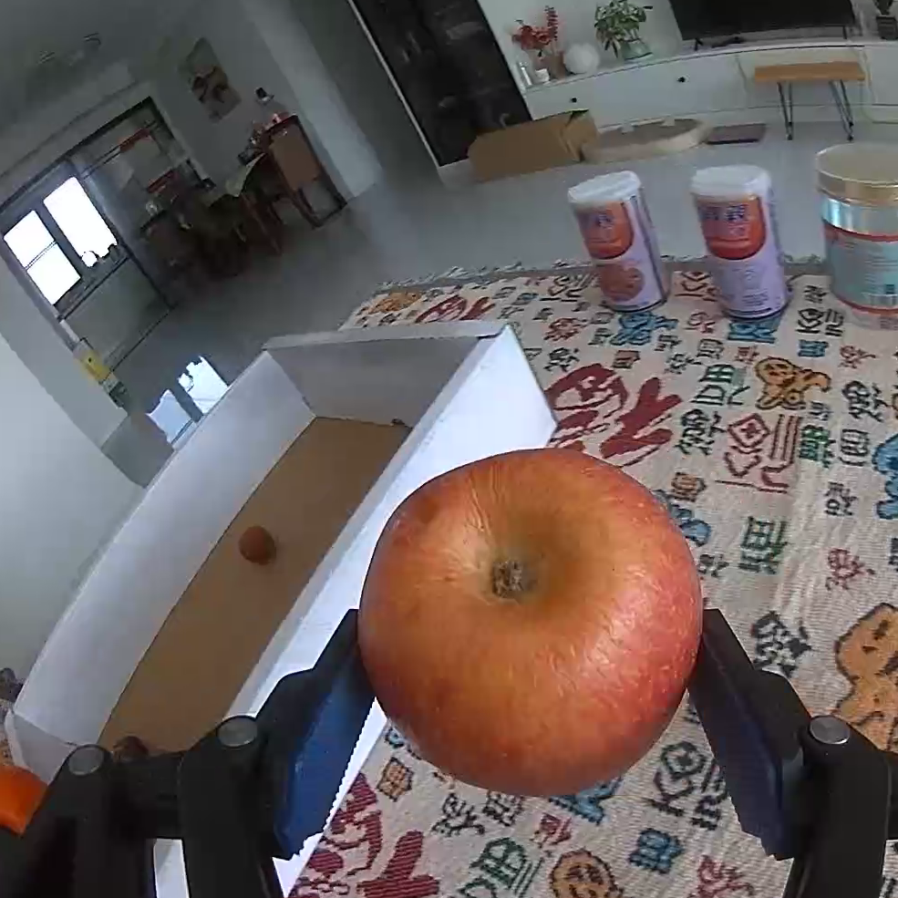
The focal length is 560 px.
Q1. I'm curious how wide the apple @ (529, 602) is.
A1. Probably around 6.2 cm.

